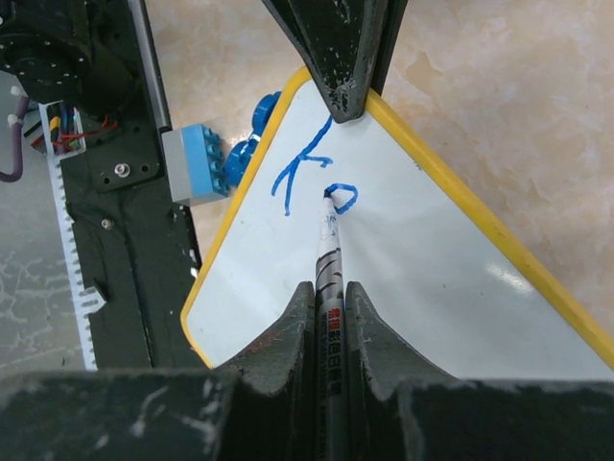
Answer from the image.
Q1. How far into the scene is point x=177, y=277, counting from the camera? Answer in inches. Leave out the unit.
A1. 15.7

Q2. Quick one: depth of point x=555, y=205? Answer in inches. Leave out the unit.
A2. 13.1

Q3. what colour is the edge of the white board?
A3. the edge of the board is yellow.

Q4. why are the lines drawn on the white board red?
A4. they're blue, not red

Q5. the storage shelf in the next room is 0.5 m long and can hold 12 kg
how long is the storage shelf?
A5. 0.5 m

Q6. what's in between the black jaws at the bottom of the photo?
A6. a marker

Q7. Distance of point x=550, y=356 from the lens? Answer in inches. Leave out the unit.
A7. 5.7

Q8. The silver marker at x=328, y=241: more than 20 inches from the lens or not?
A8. No

